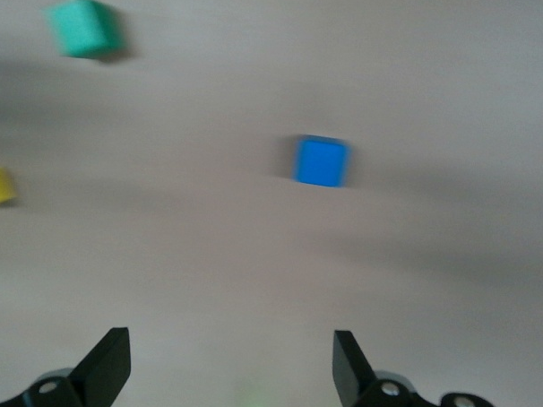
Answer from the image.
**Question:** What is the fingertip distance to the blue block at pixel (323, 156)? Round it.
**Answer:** My estimate: 0.27 m.

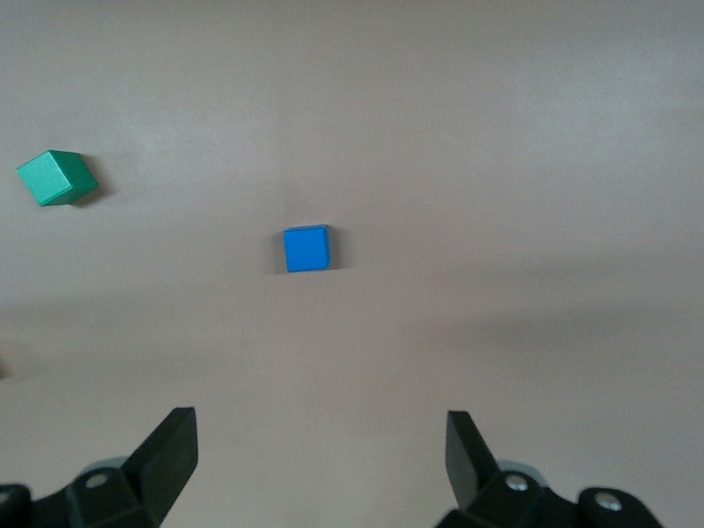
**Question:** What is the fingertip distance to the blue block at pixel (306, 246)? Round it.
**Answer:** My estimate: 0.35 m.

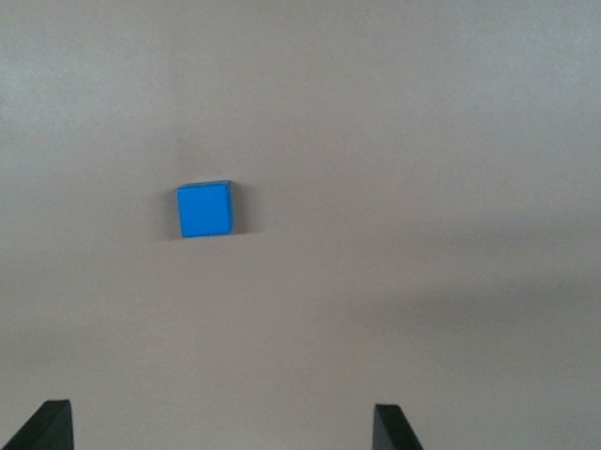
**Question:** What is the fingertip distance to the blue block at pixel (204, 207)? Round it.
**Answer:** My estimate: 0.35 m.

